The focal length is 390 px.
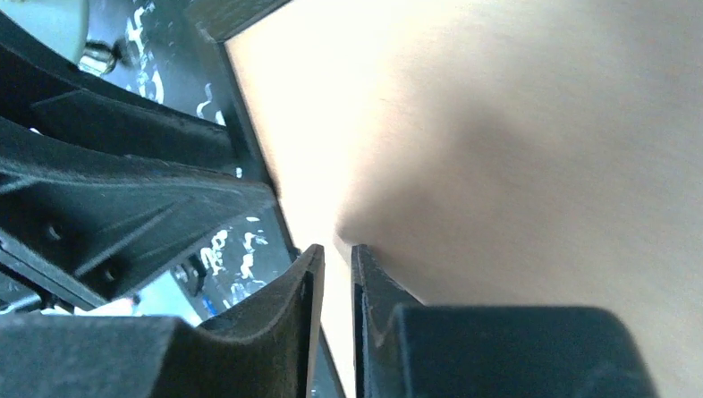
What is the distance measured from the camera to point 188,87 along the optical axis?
0.247 m

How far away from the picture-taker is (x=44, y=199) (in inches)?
5.10

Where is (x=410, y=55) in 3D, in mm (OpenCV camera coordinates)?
(16, -40, 107)

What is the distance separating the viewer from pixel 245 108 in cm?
17.1

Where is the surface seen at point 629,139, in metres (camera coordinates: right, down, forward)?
(0.058, -0.012, 0.080)

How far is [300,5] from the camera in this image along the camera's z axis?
12.6cm

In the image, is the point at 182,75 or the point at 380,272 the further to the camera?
the point at 182,75

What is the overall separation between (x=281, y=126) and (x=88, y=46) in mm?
242

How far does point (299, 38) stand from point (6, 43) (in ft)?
0.328

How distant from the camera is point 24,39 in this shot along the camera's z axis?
143 mm

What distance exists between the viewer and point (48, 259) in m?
0.130

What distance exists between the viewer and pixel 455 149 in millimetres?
108

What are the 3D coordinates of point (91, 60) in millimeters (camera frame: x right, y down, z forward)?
(-204, -109, 305)

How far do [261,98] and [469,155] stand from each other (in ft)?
0.304

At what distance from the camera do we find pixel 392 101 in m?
0.117

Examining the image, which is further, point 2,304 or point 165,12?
point 165,12

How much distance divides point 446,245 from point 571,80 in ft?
0.191

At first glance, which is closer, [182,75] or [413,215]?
[413,215]

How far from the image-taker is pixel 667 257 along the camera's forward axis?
0.081 meters

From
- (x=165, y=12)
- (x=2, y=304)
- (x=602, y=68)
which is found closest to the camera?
(x=602, y=68)

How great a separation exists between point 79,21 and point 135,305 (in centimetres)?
61.1

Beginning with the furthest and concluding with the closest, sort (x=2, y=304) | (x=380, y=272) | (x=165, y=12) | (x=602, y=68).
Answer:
(x=165, y=12) > (x=2, y=304) > (x=380, y=272) > (x=602, y=68)

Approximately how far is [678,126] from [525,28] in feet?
0.120
